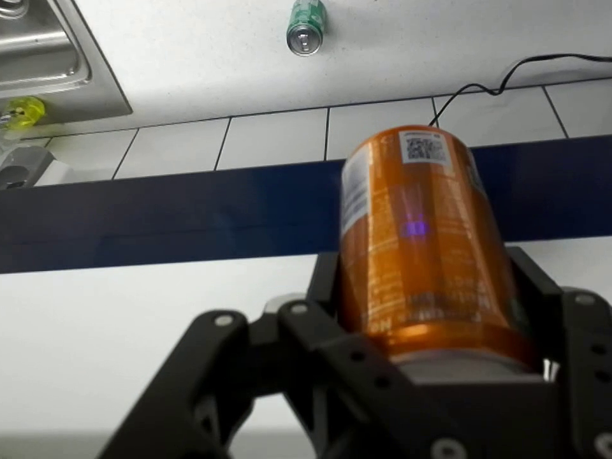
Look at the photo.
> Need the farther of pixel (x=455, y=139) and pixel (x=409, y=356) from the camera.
pixel (x=455, y=139)
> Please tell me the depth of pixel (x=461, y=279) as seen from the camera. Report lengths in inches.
5.0
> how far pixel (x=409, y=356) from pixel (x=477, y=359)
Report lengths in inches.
0.7
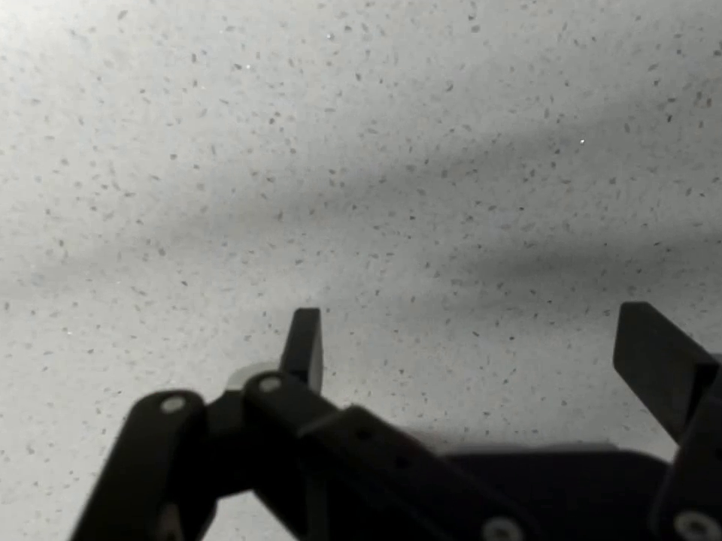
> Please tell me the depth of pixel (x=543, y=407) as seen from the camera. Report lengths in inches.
10.8
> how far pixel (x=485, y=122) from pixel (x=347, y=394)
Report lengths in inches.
5.5
